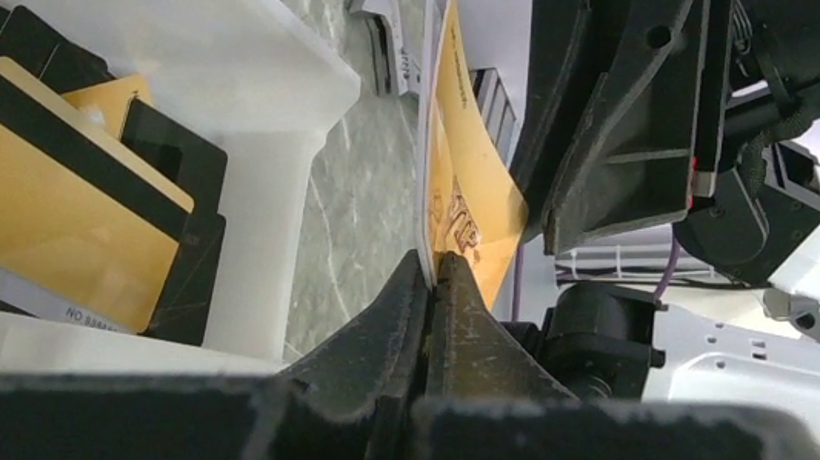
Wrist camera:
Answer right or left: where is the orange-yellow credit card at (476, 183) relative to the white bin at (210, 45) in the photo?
right
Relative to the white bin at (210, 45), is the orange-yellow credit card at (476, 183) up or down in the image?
down
